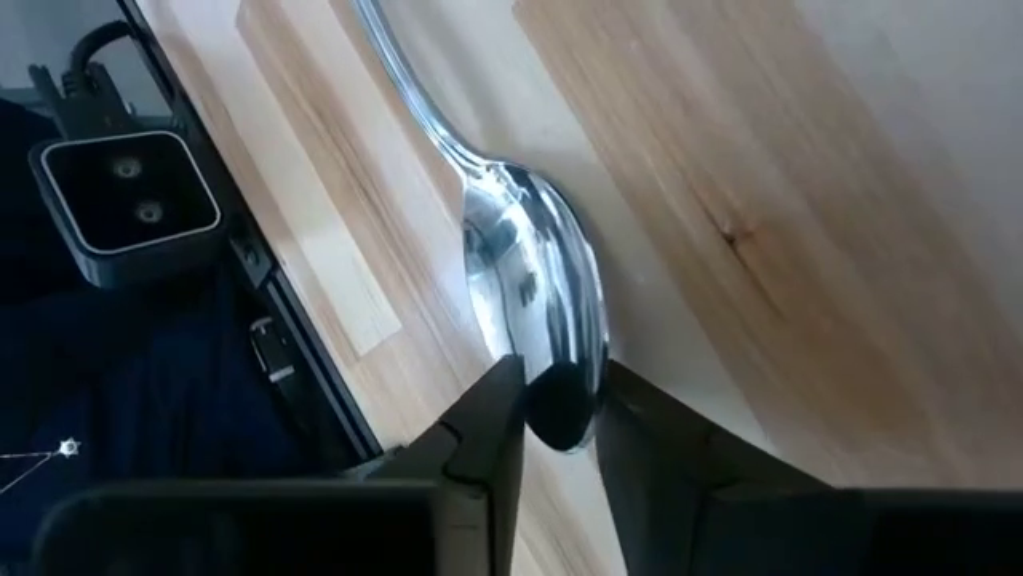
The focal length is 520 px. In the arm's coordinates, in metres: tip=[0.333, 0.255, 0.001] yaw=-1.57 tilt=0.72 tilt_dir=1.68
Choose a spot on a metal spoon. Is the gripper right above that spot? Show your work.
Metal spoon: pixel (531, 263)
Spot straight below the gripper: (562, 378)
Offset right in the picture: about -0.006 m
Offset up in the picture: about 0.025 m
Picture right, in the arm's axes = (cos(yaw), sin(yaw)) = (cos(-1.57), sin(-1.57)) = (0.001, -1.000)
Picture up, in the arm's axes = (-sin(yaw), cos(yaw)) = (1.000, 0.001)
Move = offset right * picture right + offset up * picture up = -0.006 * (0.001, -1.000) + 0.025 * (1.000, 0.001) = (0.025, 0.006) m
Target = tip + move = (0.333, 0.255) + (0.025, 0.006) = (0.358, 0.261) m
Length of the move = sqrt(0.025^2 + 0.006^2) = 0.026 m
Lined up (within 0.02 m)? 0.026 >= 0.02, so no
